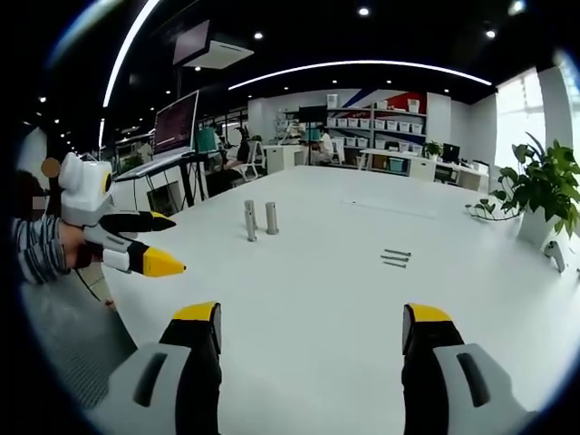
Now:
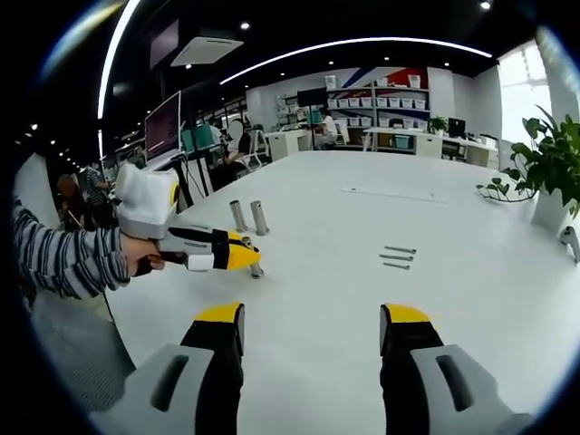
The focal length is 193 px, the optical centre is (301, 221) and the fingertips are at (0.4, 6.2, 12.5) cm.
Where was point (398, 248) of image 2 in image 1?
[395, 251]
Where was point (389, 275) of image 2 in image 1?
[388, 274]
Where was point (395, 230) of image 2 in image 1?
[393, 238]
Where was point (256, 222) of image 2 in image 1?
[268, 222]
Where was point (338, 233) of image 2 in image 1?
[342, 237]
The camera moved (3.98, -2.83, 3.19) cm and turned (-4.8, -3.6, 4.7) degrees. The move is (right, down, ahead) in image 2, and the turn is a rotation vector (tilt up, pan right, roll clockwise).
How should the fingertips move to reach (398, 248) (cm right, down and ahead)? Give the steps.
Same point in image 1: (395, 251)
Lens distortion: small
Corrected for the turn = (395, 251) rotated by (4.8, 3.6, -4.7) degrees = (411, 227)
Shift in y = 227 − 248 = -21 px
Pixels from centre = 227 − 221 = 6 px
Depth = (focal length × move down − pixels from centre × move ahead) / shift = (193 × (-2.83) − 6 × 3.19) / (-21) = (-546.19 − 19.14) / (-21) = -565.33 / (-21) = 26.9 cm
Right of the camera ≈ 14.9 cm
Down from the camera ≈ 4.2 cm
From the fingertips = (right, down, depth) − fingertips = (14.9, 4.2, 26.9) − (0.4, 6.2, 12.5) = (14.5, -2.0, 14.4) cm
Between the fingers? no
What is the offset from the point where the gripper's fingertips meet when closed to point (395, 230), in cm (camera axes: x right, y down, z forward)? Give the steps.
Same point in image 1: (393, 238)
Lens distortion: small
Corrected for the turn = (393, 238) rotated by (4.8, 3.6, -4.7) degrees = (409, 214)
Shift in y = 214 − 230 = -16 px
Pixels from centre = 214 − 221 = -7 px
Depth = (focal length × move down − pixels from centre × move ahead) / shift = (193 × (-2.83) − (-7) × 3.19) / (-16) = (-546.19 − (-22.33)) / (-16) = -523.86 / (-16) = 32.7 cm
Right of the camera ≈ 17.4 cm
Down from the camera ≈ 1.6 cm
From the fingertips = (right, down, depth) − fingertips = (17.4, 1.6, 32.7) − (0.4, 6.2, 12.5) = (17.0, -4.6, 20.2) cm
Between the fingers? no
